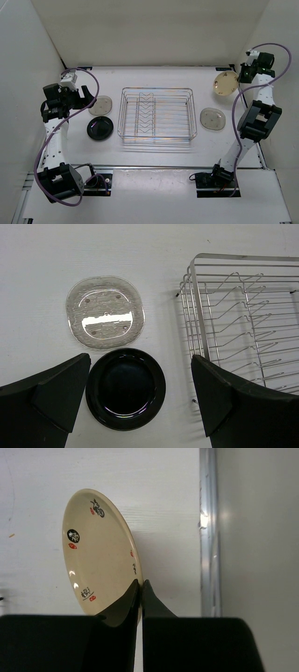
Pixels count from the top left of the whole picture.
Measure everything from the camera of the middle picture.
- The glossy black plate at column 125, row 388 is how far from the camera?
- 34.7 cm, roughly.
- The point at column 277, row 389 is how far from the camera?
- 45.3 cm, roughly.
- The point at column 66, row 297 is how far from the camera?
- 35.4 cm, roughly.
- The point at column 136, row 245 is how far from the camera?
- 41.3 cm, roughly.
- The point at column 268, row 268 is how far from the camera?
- 50.9 cm, roughly.
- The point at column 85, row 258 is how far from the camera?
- 37.7 cm, roughly.
